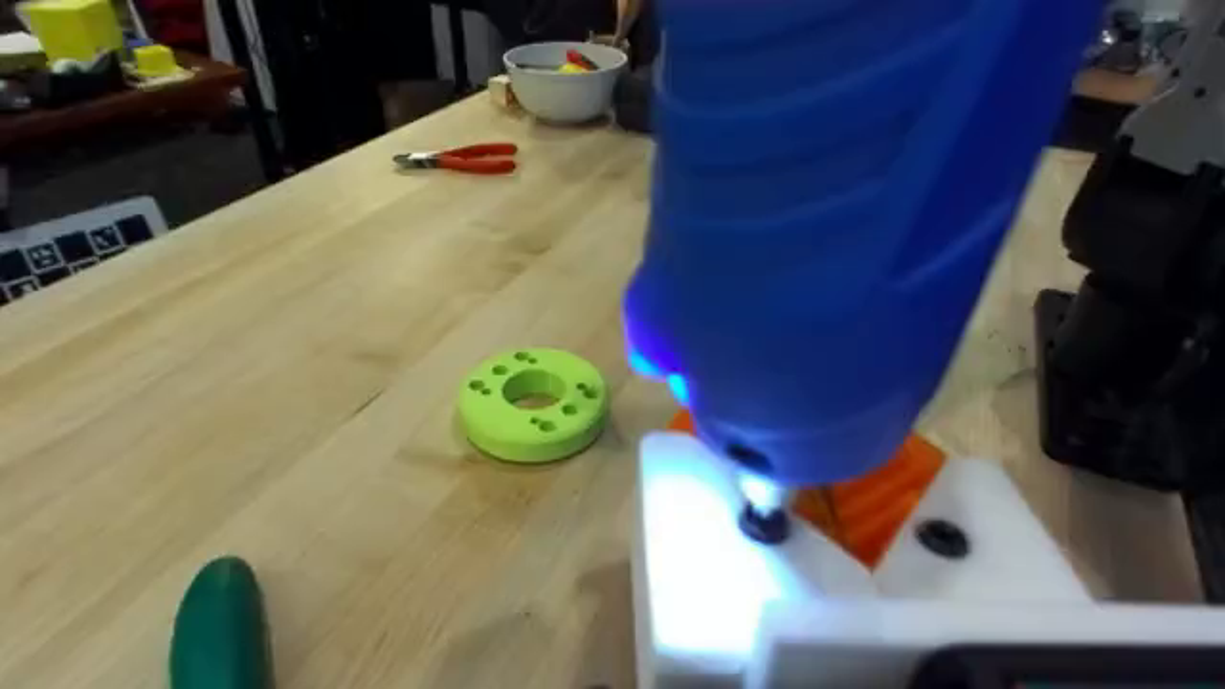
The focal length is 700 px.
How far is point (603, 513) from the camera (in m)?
0.368
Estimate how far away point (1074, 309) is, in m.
0.438
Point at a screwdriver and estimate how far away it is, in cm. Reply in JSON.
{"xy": [841, 211], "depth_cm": 9.0}
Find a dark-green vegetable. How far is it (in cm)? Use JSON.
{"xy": [219, 622], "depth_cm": 28.1}
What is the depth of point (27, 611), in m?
0.318
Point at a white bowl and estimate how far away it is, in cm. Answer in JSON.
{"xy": [565, 77], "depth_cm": 80.0}
